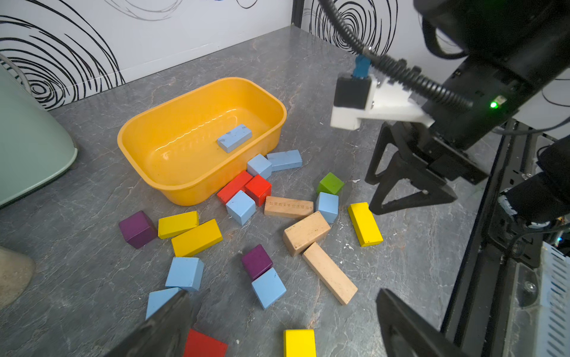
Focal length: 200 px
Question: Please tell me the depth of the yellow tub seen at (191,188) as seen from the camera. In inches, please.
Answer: about 10 inches

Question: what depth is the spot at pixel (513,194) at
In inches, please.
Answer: about 13 inches

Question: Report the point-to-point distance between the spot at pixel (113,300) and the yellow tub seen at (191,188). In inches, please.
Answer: about 6 inches

